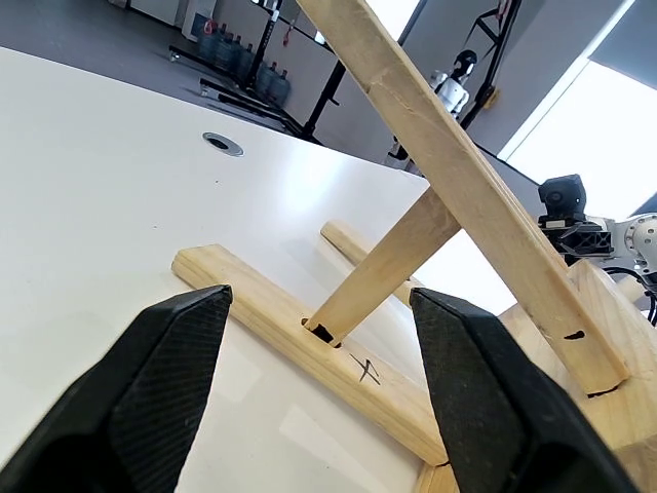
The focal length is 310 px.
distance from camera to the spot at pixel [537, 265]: 0.13 m
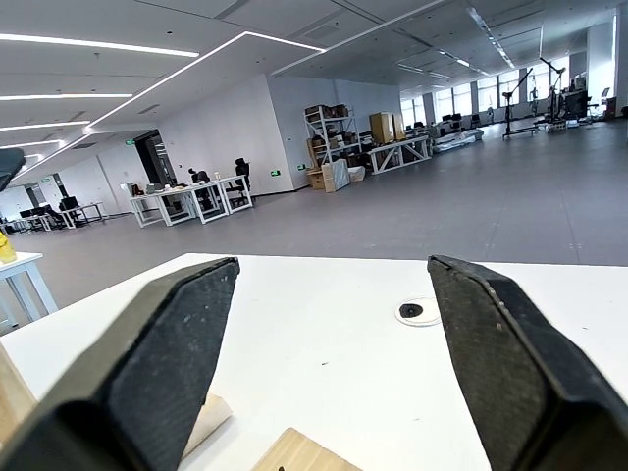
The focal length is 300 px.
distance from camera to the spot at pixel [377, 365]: 0.28 m
